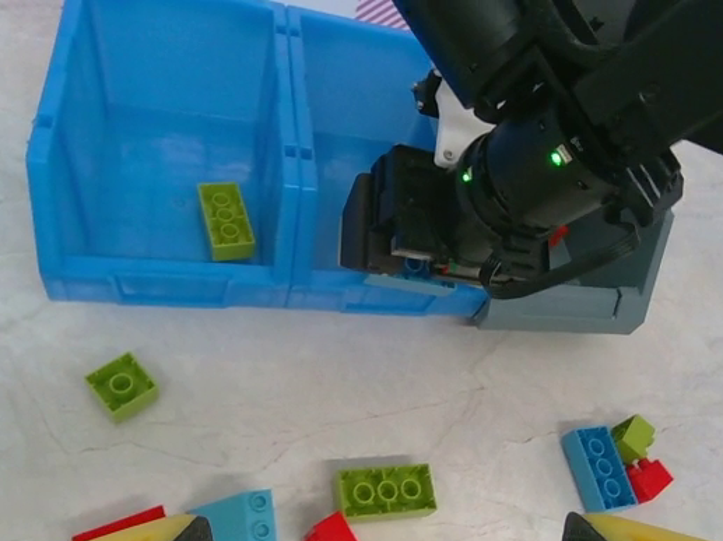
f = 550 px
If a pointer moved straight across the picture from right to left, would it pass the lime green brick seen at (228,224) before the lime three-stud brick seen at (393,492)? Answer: no
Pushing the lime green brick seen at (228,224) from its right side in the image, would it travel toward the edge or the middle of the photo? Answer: the edge
